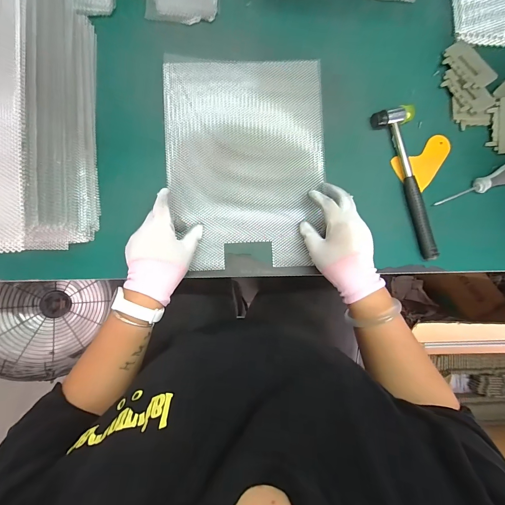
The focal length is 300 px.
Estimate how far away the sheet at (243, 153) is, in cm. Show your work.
Edges: (224, 61), (224, 269)
Real size ≈ 32.3 cm
Size in pixels = 269 − 61 = 208 px
Depth = focal length × real size ÷ size in pixels = 300 × 32.3 ÷ 208 = 46.6 cm
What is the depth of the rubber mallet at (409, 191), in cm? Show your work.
Edges: (380, 111), (437, 258)
Real size ≈ 24.9 cm
Size in pixels = √((437 − 380)² + (258 − 111)²) = 158 px
Depth = focal length × real size ÷ size in pixels = 300 × 24.9 ÷ 158 = 47.3 cm
